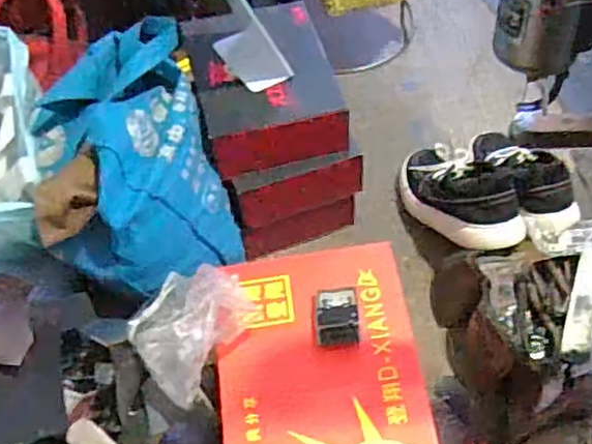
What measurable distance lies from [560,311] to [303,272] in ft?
0.978

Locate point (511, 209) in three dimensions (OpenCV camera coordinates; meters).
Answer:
(0.274, -0.016, 0.830)

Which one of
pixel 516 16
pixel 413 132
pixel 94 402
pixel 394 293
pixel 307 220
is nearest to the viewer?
pixel 516 16

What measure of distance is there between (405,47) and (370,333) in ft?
1.861

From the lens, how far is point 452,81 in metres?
1.043

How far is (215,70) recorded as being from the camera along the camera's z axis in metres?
0.812

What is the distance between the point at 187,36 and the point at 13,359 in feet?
1.378

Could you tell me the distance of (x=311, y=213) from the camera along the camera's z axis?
34.01 inches

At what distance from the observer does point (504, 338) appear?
73.9 centimetres

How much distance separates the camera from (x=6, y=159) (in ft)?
2.504

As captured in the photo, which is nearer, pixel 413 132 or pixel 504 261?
pixel 504 261

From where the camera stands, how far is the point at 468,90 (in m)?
1.023

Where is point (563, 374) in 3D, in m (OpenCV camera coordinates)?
(0.296, 0.168, 0.710)

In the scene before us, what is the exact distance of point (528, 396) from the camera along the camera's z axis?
0.724 metres

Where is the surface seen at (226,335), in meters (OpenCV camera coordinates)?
(-0.071, 0.119, 0.716)

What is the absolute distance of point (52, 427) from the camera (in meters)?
0.668

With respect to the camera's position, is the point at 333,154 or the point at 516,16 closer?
the point at 516,16

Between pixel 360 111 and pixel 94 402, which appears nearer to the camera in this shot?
pixel 94 402

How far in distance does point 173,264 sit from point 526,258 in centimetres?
42.0

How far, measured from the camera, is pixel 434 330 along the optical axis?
85.5 cm

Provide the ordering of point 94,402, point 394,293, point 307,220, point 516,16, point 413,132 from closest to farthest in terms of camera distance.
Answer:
1. point 516,16
2. point 94,402
3. point 394,293
4. point 307,220
5. point 413,132

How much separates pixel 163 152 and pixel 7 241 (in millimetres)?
176

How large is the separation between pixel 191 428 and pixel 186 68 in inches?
16.46
